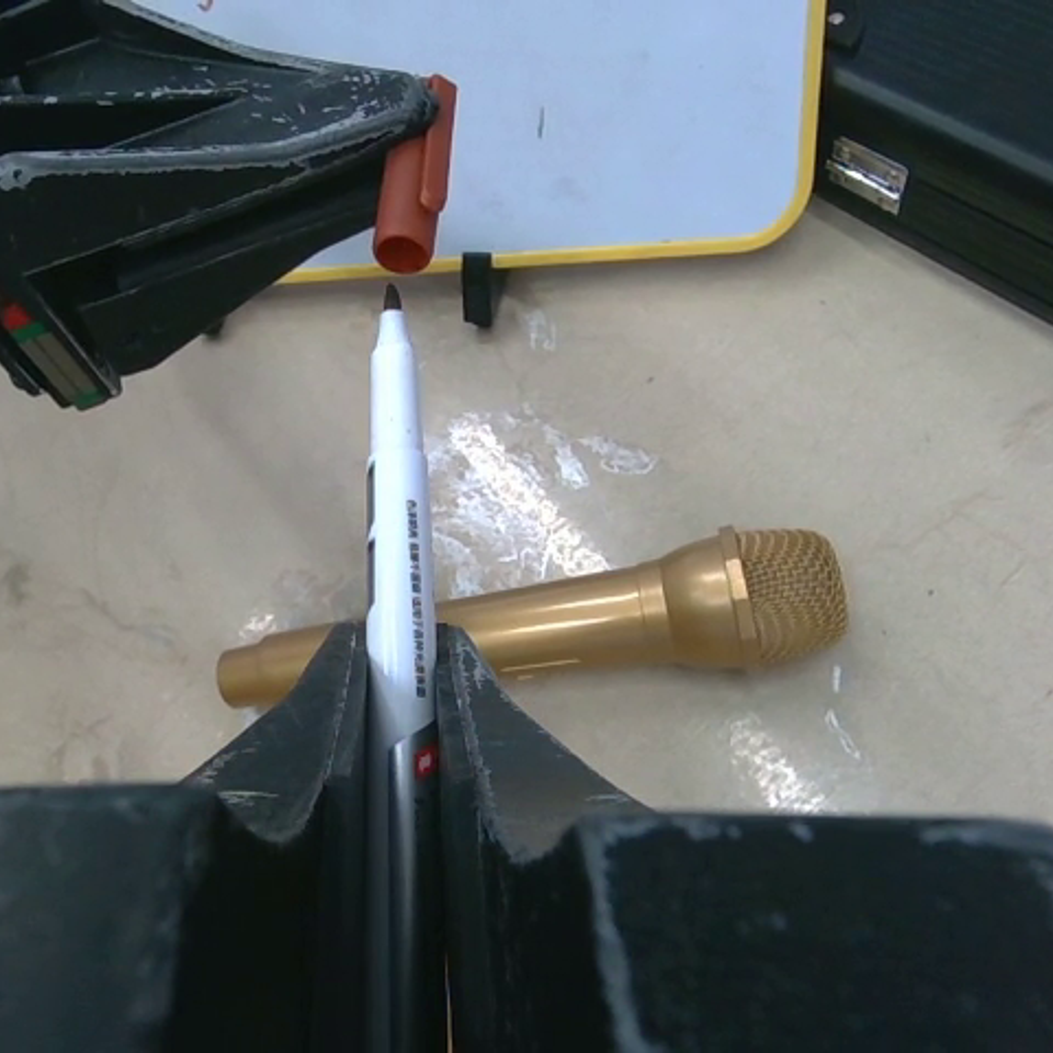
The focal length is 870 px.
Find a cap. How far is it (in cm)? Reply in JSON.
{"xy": [411, 176], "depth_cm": 15.4}
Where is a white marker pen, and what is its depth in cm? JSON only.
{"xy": [393, 483], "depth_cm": 13.4}
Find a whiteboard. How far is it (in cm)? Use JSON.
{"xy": [635, 112], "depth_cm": 33.6}
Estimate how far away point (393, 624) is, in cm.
12.2
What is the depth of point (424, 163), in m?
0.15
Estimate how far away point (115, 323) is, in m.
0.17
